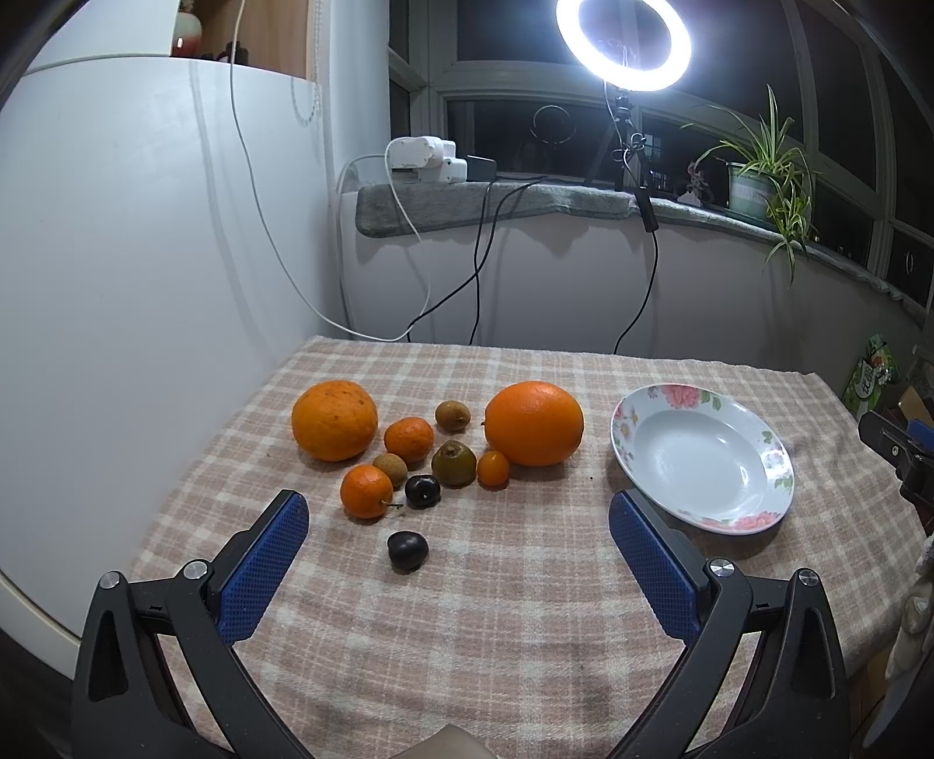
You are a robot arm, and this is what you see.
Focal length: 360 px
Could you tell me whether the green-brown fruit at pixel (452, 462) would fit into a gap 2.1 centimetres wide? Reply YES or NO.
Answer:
NO
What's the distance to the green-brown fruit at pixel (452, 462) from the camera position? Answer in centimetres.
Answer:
25.8
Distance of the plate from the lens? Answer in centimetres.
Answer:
28.0
